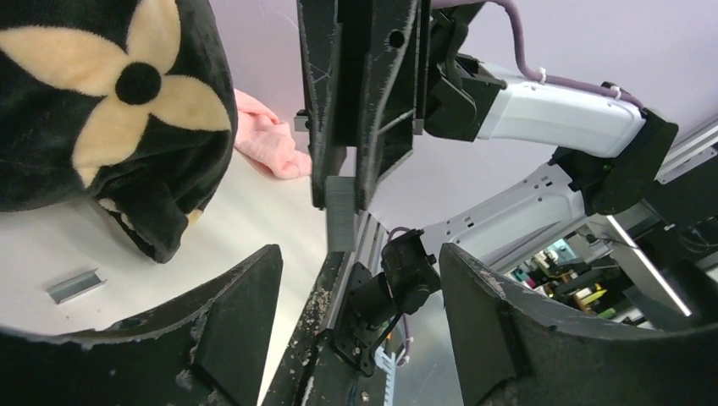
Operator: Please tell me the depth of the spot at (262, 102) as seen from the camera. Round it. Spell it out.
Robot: Seventy-six centimetres.
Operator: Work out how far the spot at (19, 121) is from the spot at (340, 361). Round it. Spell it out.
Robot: Thirty-eight centimetres.
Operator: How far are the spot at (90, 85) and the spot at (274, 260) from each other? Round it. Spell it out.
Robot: Twenty-two centimetres.
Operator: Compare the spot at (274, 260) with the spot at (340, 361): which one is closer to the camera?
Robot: The spot at (274, 260).
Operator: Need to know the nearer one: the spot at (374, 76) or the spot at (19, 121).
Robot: The spot at (374, 76).
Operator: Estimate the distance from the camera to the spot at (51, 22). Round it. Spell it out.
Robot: Twenty-two centimetres.
